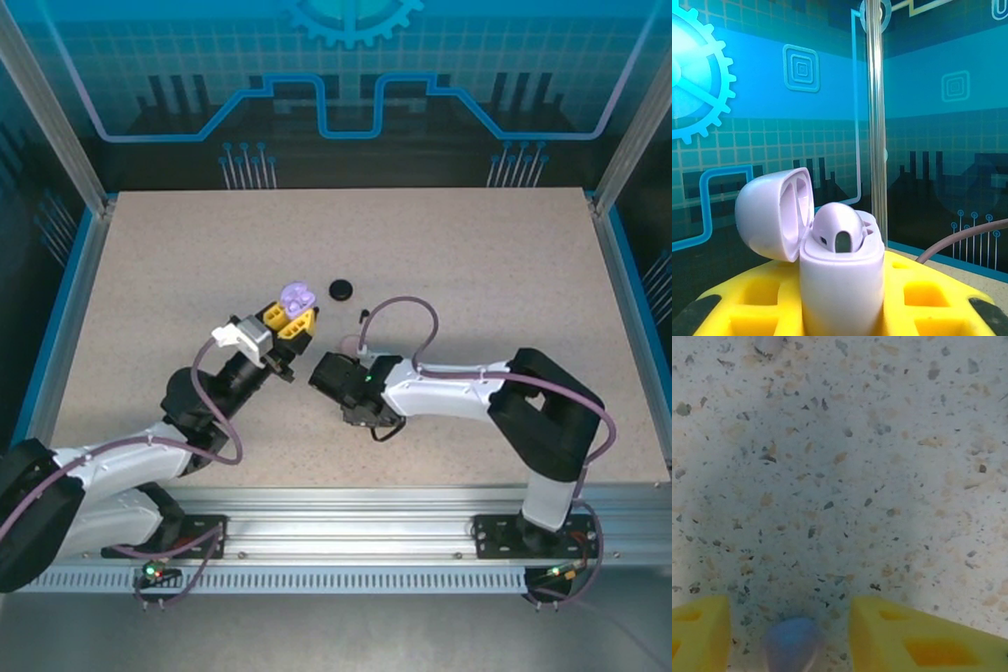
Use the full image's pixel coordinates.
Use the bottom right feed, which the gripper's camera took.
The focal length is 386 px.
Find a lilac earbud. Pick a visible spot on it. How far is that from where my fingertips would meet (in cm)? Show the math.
Where the fingertips would meet: at (788, 615), depth ≈ 9.3 cm
Lilac earbud: at (790, 647), depth ≈ 9.5 cm
Forward = object depth − fingertip depth = 9.5 − 9.3 = 0.2 cm
Right of the fingertips ≈ 0.0 cm
Down from the fingertips ≈ 0.8 cm
Total distance = √(forward² + right² + down²) = √(0.2² + 0.0² + 0.8²) = 0.8 cm
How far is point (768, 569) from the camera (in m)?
0.10
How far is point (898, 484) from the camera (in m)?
0.10
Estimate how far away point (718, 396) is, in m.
0.10
